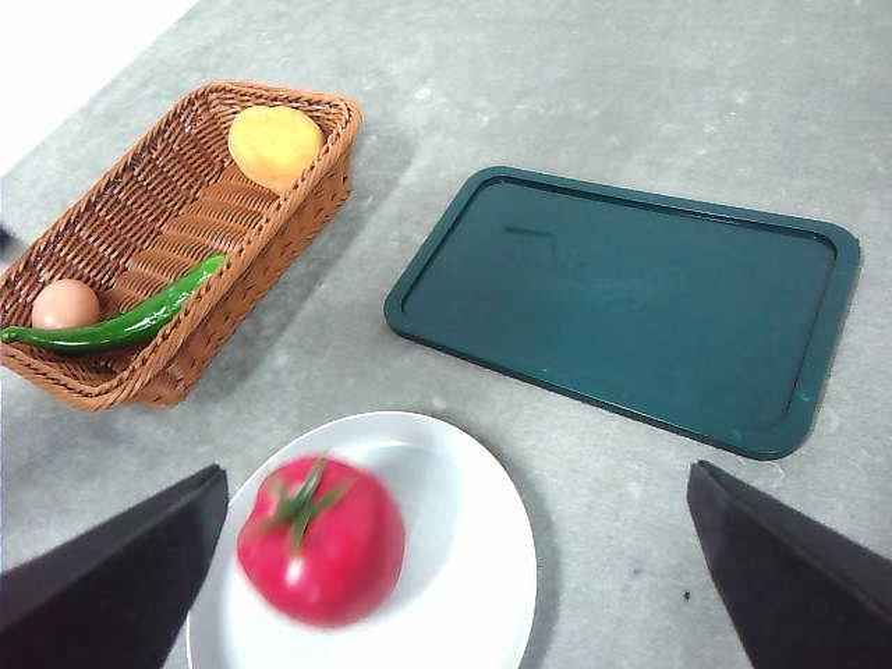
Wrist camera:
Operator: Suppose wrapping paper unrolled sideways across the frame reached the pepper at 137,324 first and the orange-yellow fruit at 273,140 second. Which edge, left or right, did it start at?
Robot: left
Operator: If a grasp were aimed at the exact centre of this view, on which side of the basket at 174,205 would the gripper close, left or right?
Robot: right
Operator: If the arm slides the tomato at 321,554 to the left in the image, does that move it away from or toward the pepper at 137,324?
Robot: toward
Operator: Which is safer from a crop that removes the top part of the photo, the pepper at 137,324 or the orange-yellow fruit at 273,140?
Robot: the pepper
